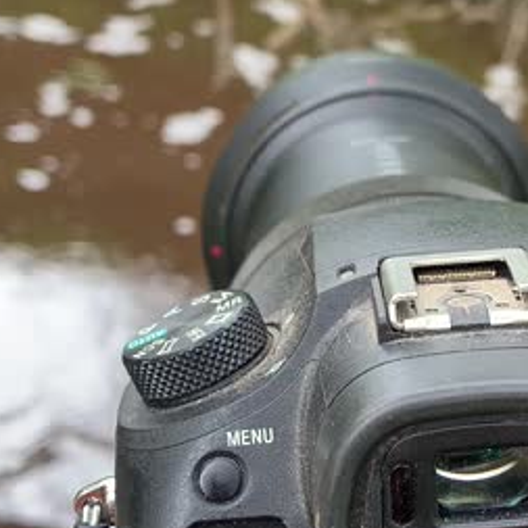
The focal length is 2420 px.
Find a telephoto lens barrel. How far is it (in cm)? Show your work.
Position in the image: (360, 149)
Endpoints: (213, 182), (506, 120)
Apparent size = sqrt((506 - 213)^2 + (182 - 120)^2) = 299 px
Physical size ≈ 7.7 cm
Depth = focal length * physical size / apparent size = 2420 * 7.7 / 299 = 62.3 cm
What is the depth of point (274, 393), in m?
0.48
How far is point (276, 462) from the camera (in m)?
0.48
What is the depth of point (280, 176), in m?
0.62
